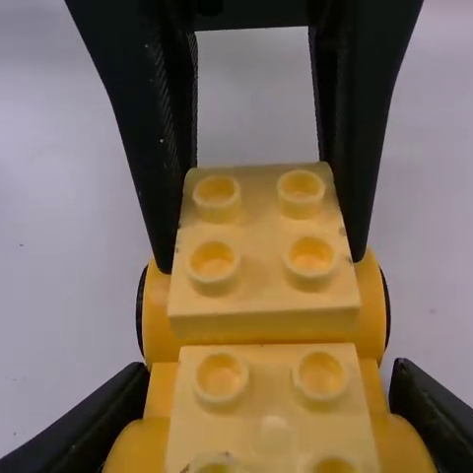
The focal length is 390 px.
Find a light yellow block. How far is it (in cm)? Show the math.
Position in the image: (259, 408)
Opposite edges: (173, 407), (367, 407)
Apparent span = 367 - 173 = 194 px
True span: about 3.1 cm
Depth = focal length * true span / apparent span = 390 * 3.1 / 194 = 6.2 cm
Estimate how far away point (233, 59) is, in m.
0.239
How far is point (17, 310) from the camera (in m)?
0.121
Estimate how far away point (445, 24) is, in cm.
28.4
